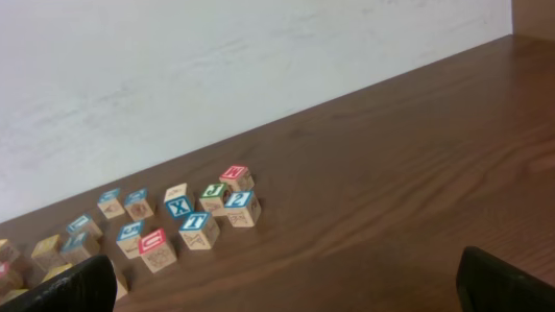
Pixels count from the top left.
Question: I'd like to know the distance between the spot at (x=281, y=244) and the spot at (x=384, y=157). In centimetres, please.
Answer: The distance from the spot at (x=281, y=244) to the spot at (x=384, y=157) is 17.3 centimetres.

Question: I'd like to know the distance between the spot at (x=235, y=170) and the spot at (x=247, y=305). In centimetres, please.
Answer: The distance from the spot at (x=235, y=170) to the spot at (x=247, y=305) is 18.9 centimetres.

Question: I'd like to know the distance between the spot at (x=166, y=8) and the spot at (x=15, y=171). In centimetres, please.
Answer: The distance from the spot at (x=166, y=8) to the spot at (x=15, y=171) is 38.5 centimetres.

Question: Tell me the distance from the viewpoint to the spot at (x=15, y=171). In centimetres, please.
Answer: Measured from the camera, the spot at (x=15, y=171) is 58.2 centimetres away.

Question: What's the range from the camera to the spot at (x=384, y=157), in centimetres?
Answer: Measured from the camera, the spot at (x=384, y=157) is 42.0 centimetres away.

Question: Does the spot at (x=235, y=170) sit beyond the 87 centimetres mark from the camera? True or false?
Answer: False.

